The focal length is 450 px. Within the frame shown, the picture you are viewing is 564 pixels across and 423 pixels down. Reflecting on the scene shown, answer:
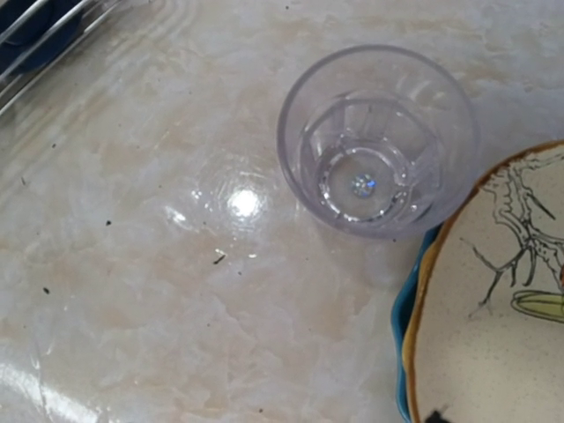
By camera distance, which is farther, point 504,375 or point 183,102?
point 183,102

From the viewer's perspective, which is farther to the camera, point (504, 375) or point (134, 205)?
point (134, 205)

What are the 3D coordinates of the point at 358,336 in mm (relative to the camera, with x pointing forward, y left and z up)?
(248, -46, -70)

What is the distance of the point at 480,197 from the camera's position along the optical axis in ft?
0.656

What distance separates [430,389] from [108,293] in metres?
0.191

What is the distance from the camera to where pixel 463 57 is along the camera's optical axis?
272 millimetres

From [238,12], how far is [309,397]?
0.250m

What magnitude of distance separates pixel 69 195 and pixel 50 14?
116 millimetres

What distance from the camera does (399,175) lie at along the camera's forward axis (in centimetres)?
25.6

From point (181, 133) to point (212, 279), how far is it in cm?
9.4

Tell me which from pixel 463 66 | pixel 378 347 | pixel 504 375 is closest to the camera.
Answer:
pixel 504 375

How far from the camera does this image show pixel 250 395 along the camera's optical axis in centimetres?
24.7

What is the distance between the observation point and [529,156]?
0.655 ft

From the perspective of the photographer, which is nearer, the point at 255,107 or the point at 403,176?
the point at 403,176

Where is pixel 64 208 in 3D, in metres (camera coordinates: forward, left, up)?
(0.278, 0.139, 0.002)

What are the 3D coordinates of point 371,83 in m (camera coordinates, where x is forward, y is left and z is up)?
(0.203, -0.044, 0.060)

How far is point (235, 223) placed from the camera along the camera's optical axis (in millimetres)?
266

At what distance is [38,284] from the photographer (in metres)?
0.270

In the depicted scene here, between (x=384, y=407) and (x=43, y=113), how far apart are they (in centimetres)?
29.4

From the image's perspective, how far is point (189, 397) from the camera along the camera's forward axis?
0.250 meters

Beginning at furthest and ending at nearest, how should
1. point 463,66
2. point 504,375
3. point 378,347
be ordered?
point 463,66, point 378,347, point 504,375

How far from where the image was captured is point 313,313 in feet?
0.829

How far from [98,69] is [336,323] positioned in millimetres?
232
